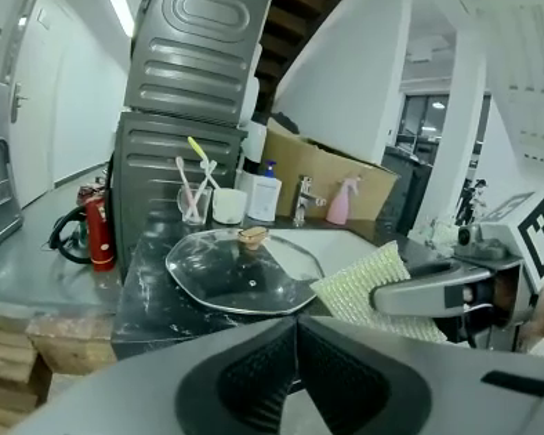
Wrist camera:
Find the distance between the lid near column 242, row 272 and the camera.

37.9 centimeters

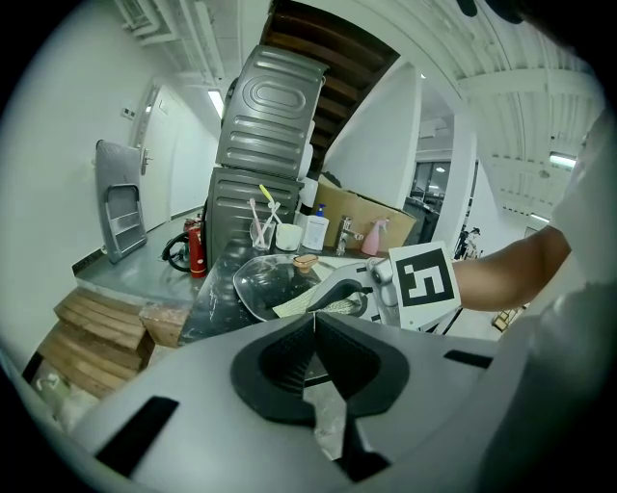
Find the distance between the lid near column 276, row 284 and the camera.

32.5 centimeters

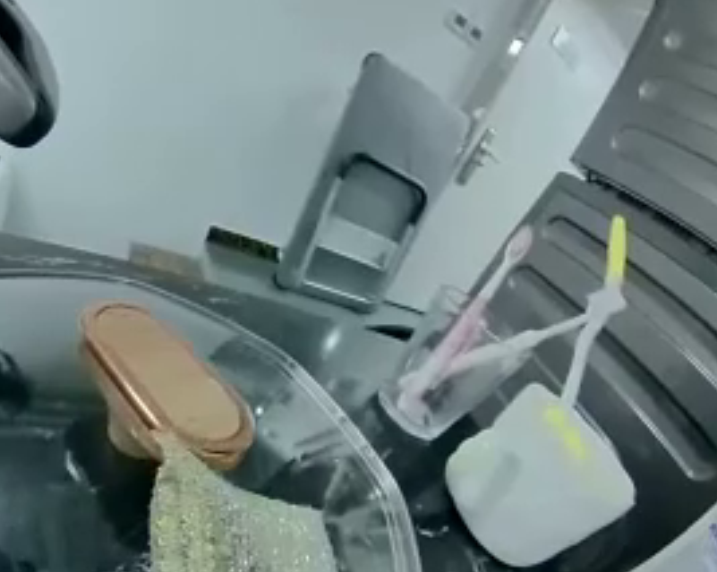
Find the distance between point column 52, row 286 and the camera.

20.3 centimeters

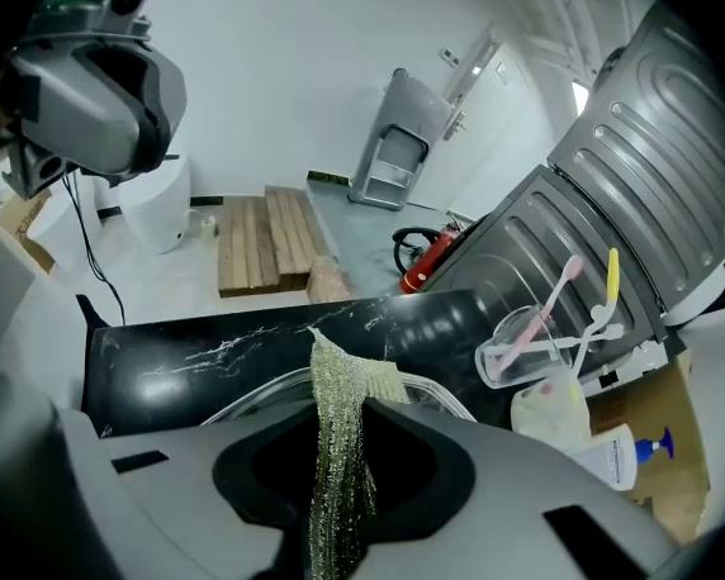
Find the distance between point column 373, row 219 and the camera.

164.9 centimeters

